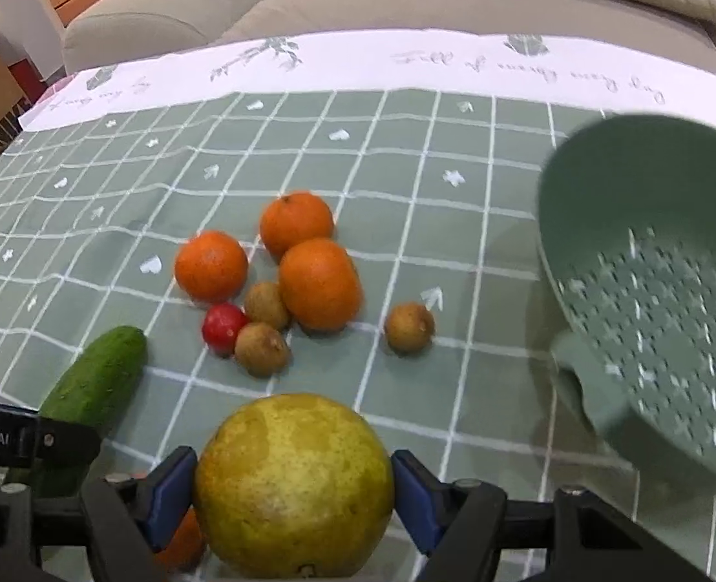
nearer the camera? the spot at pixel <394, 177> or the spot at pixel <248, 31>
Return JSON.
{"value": "spot at pixel <394, 177>"}
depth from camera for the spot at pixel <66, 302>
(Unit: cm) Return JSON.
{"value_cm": 30.5}
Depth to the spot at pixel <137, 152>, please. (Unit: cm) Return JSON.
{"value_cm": 42.2}
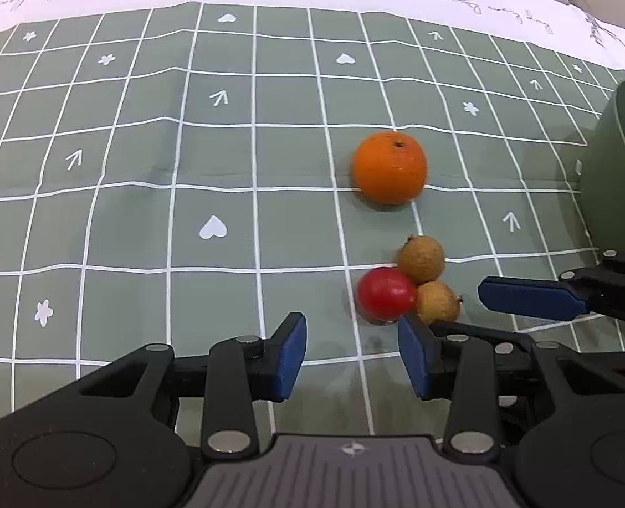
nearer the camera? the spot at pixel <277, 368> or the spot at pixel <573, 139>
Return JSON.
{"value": "spot at pixel <277, 368>"}
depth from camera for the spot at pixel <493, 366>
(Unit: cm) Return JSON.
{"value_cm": 8.8}
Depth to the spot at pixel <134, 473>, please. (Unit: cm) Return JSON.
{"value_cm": 5.3}
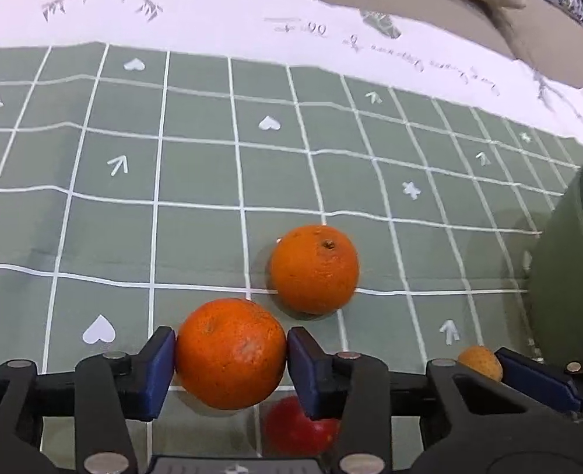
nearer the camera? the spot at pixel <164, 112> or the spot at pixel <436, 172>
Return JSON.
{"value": "spot at pixel <164, 112>"}
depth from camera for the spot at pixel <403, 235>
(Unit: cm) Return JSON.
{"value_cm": 26.8}
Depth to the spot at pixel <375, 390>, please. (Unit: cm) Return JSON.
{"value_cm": 8.9}
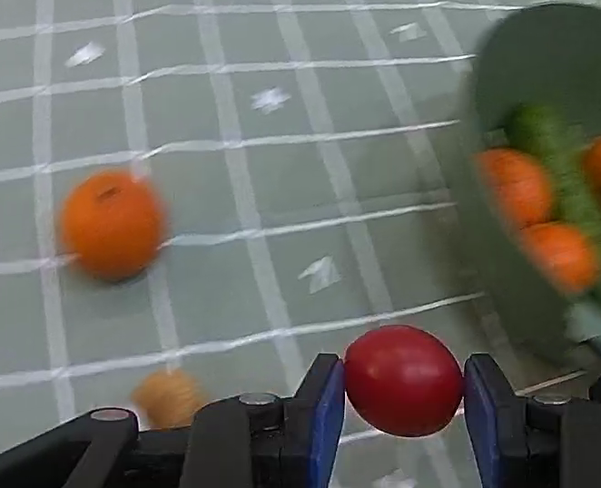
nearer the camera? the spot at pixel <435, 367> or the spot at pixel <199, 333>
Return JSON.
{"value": "spot at pixel <435, 367>"}
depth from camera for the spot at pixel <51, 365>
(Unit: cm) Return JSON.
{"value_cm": 26.2}
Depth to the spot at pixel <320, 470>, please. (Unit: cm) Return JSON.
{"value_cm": 10.5}
